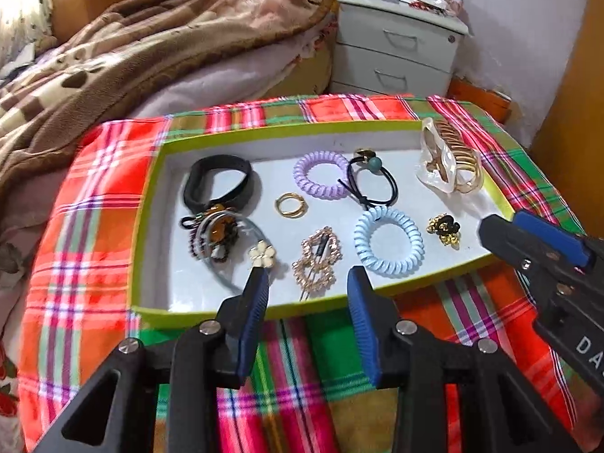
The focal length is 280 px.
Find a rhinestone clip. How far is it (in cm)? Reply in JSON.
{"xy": [318, 261], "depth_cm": 18.1}
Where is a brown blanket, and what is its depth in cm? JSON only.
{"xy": [108, 73], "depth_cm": 33.6}
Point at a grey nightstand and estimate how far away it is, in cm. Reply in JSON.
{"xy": [397, 51], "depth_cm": 71.7}
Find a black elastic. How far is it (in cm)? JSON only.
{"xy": [369, 182], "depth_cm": 23.4}
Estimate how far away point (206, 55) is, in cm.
43.3
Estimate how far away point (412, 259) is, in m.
0.180
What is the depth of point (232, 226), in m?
0.179
